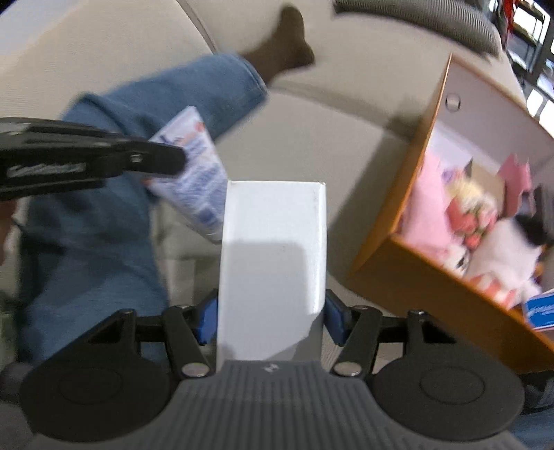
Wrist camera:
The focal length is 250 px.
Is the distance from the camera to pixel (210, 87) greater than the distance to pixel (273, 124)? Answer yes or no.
no

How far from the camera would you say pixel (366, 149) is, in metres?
about 0.265 m

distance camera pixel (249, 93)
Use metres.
about 0.286 m

